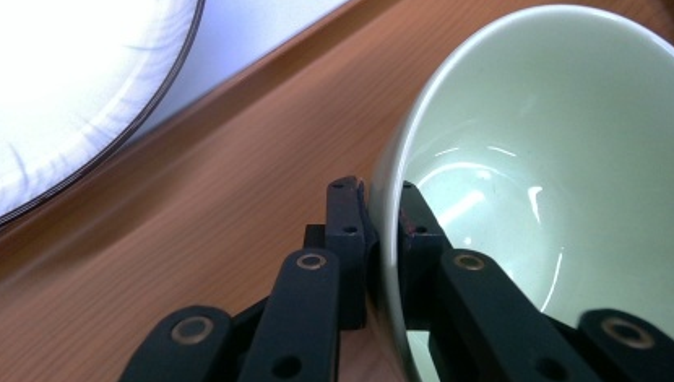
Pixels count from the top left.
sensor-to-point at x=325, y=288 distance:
64mm
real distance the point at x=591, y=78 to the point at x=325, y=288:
88mm
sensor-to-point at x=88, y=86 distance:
107mm
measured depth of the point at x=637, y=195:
102mm
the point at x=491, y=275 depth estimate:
66mm
